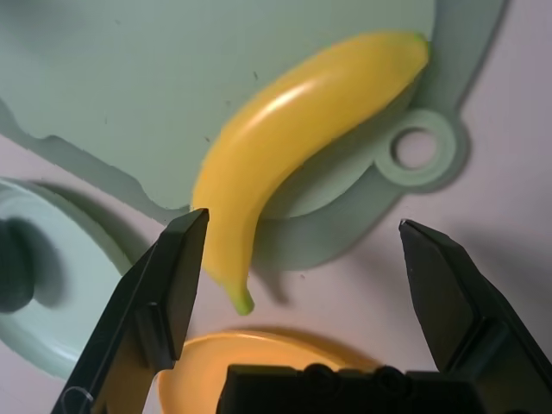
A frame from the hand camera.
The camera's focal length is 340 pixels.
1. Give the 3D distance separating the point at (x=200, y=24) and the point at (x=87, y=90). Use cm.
Roughly 9.2 cm
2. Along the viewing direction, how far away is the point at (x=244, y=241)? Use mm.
Roughly 176 mm
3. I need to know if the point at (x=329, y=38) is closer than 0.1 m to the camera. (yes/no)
No
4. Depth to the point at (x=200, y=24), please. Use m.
Roughly 0.175 m
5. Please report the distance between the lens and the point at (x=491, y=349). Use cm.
Roughly 7.7 cm
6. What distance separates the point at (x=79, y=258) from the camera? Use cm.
Roughly 27.3 cm
